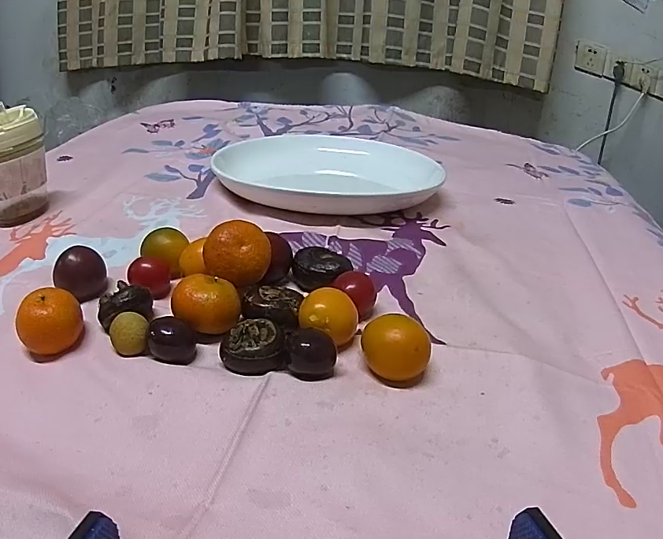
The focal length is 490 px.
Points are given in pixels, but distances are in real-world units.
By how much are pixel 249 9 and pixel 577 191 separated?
933mm

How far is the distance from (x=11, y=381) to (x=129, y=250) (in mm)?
174

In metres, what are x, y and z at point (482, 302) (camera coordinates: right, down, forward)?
(0.111, 0.022, 0.348)

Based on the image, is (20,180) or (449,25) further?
(449,25)

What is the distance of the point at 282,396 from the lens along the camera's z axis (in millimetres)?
245

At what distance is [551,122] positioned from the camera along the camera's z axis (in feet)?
4.089

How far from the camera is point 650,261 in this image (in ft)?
1.448

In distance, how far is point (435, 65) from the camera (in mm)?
1214

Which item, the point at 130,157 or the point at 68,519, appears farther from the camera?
the point at 130,157

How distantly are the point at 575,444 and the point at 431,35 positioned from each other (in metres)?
1.212

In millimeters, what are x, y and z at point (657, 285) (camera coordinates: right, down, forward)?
(315, -2, 395)

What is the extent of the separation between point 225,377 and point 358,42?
118.2 centimetres

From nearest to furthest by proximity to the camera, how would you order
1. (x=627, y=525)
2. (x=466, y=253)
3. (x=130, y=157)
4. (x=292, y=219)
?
(x=627, y=525) → (x=466, y=253) → (x=292, y=219) → (x=130, y=157)

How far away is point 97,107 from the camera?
1.444 metres

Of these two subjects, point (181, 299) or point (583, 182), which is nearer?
point (181, 299)

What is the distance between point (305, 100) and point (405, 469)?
129.1cm

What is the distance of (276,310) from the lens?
0.291m

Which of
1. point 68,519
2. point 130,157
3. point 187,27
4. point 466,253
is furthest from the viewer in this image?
point 187,27

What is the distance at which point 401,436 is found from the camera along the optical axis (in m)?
0.226

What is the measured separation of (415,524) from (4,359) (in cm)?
26.8

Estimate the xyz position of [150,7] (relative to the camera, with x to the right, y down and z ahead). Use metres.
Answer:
(-0.517, -0.821, 1.243)

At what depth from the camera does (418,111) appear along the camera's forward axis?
4.312 feet

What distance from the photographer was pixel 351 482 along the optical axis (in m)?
0.197
